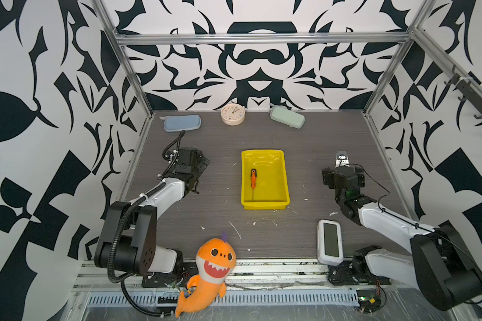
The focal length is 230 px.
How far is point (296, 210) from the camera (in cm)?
89.2
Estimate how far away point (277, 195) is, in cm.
93.3
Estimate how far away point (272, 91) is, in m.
1.19
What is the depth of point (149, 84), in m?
1.16
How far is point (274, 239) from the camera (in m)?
0.83
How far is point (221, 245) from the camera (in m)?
0.74
